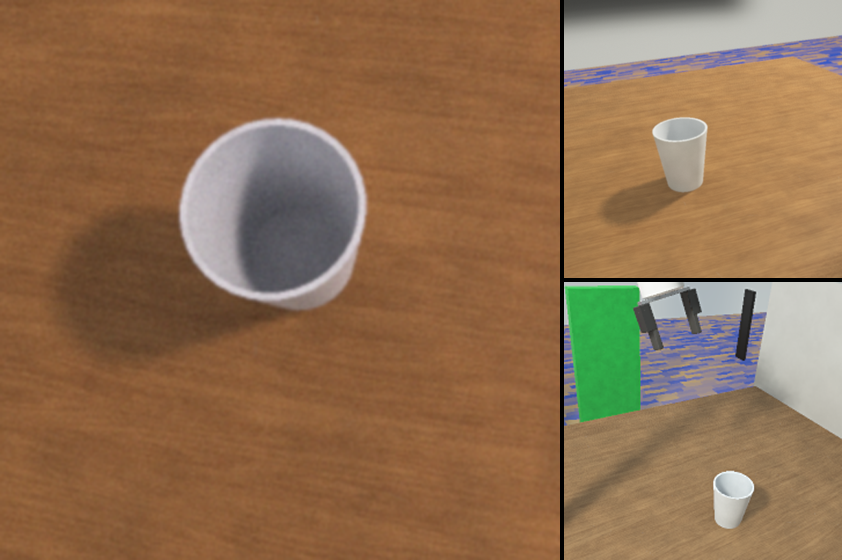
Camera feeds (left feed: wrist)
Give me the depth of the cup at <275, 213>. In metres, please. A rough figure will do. 0.51m from the camera.
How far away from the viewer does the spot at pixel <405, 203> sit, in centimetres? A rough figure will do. Roughly 50cm from the viewpoint.
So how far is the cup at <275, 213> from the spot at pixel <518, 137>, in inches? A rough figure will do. They're about 5in apart.
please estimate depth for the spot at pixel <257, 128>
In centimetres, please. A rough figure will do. Roughly 42cm.
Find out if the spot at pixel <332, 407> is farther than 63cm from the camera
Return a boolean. false
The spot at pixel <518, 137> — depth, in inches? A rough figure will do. Roughly 20in from the viewpoint.
